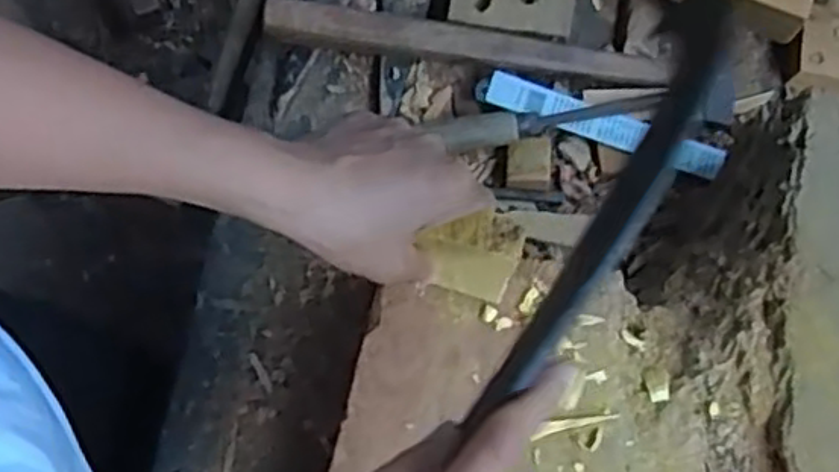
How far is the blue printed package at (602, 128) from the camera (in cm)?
70.0
